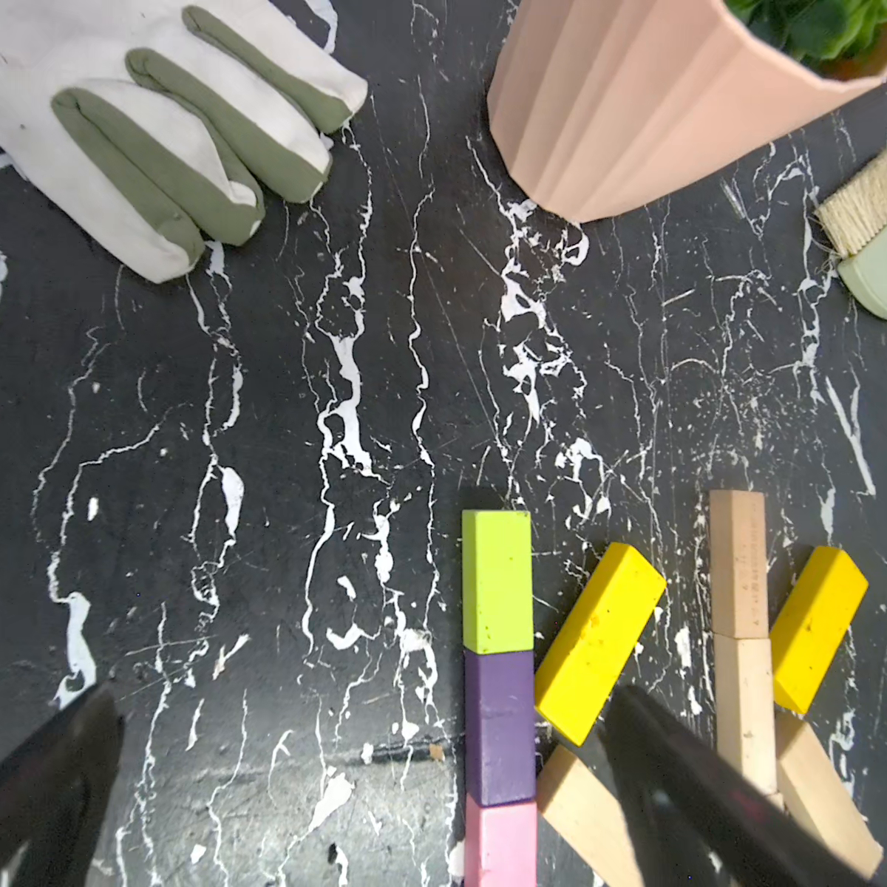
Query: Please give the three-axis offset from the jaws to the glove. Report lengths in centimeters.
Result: 9.8 centimetres left; 11.0 centimetres up; 18.6 centimetres forward.
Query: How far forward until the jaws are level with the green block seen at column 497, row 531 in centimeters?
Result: 12.7 centimetres.
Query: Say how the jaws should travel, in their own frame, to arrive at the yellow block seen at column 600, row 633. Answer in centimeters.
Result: 11.3 centimetres right; 10.5 centimetres down; 11.4 centimetres forward.
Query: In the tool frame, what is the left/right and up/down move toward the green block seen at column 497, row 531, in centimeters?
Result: 5.9 centimetres right; 5.6 centimetres down.
